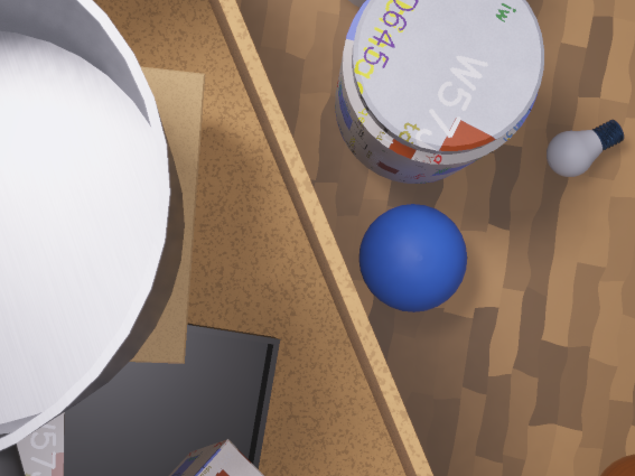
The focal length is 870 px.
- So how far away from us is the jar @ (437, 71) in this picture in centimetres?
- It's roughly 36.7 cm from the lens.
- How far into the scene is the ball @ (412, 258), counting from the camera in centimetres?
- 43.0 cm, roughly.
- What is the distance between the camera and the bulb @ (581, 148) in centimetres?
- The bulb @ (581, 148) sits about 46.5 cm away.
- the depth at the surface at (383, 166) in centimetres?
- 44.3 cm from the camera.
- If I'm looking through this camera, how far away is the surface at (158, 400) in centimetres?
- 46.5 cm or so.
